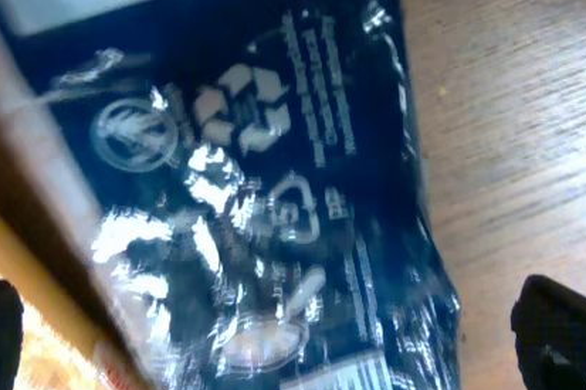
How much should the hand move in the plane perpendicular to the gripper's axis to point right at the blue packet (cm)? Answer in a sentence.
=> The in-plane displacement between the gripper axis and the blue packet amounts to 2.2 cm to the left and 5.4 cm up.
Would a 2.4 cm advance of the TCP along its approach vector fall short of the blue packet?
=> Yes.
